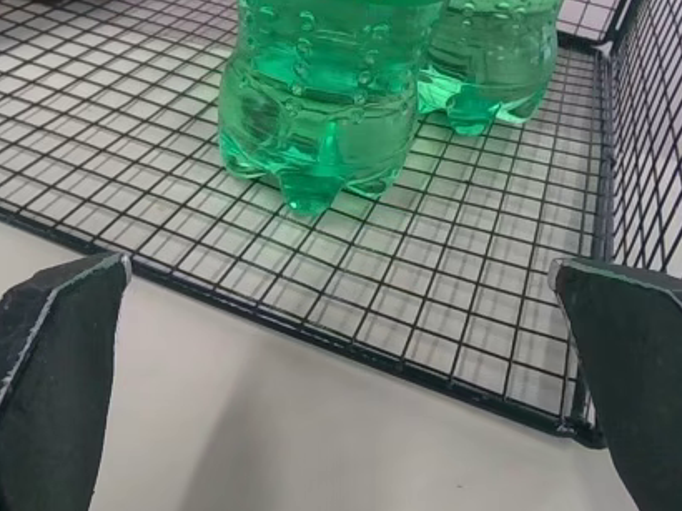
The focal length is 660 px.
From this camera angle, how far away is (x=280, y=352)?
0.166 m

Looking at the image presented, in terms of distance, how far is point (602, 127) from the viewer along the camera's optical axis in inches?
11.77

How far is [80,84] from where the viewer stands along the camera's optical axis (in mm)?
246

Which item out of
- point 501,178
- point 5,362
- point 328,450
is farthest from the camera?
point 501,178

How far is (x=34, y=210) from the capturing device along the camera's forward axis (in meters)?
0.184

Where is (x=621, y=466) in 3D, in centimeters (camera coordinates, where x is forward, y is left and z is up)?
(9.1, -3.6, -2.7)

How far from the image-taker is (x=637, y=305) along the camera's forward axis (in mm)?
85

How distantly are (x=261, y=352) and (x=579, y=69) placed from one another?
26.1 centimetres

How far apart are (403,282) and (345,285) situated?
0.018m

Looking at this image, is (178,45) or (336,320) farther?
(178,45)

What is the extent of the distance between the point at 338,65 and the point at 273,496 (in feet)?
0.375

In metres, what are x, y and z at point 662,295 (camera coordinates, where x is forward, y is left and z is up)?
(0.081, -0.038, -0.005)

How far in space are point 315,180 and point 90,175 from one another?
2.81 inches

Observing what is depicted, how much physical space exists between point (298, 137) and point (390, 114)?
0.030 m

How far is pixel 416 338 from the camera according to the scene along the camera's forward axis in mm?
179

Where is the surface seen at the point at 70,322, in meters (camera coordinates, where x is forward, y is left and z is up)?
(0.077, 0.032, -0.008)

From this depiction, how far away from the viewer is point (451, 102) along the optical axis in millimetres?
269

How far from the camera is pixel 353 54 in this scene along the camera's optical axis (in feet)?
0.600

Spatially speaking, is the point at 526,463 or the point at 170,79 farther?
the point at 170,79

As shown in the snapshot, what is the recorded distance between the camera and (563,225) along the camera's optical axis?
0.773 feet

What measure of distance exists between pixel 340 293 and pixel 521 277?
0.062 m

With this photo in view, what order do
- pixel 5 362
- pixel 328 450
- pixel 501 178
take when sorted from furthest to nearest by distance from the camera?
pixel 501 178, pixel 328 450, pixel 5 362

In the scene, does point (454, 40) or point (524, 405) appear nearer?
point (524, 405)
